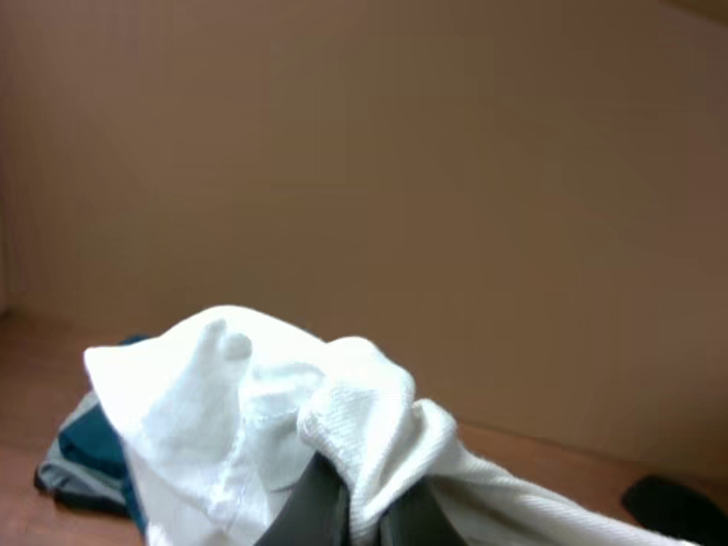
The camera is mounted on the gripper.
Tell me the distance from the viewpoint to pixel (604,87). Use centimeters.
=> 60.6
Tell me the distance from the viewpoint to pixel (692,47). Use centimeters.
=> 57.8
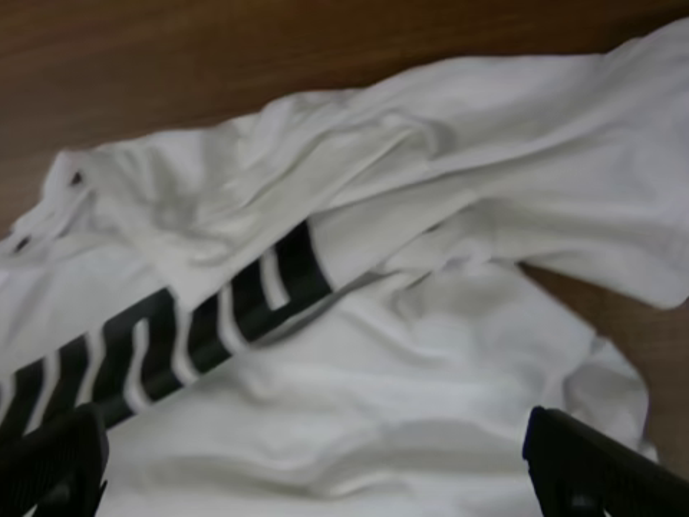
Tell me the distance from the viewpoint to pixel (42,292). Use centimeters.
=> 27.2
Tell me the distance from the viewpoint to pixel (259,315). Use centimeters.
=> 23.0
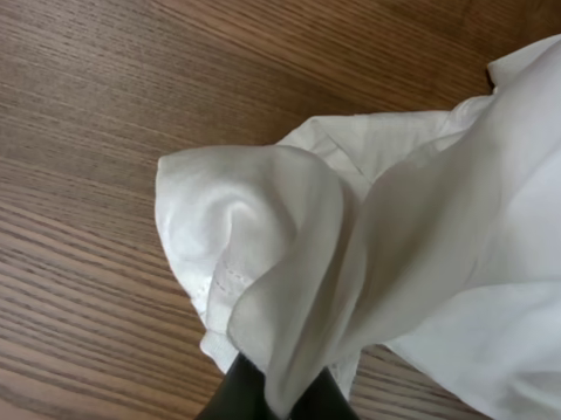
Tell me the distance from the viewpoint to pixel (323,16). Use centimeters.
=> 19.8
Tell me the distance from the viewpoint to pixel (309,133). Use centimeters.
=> 20.6
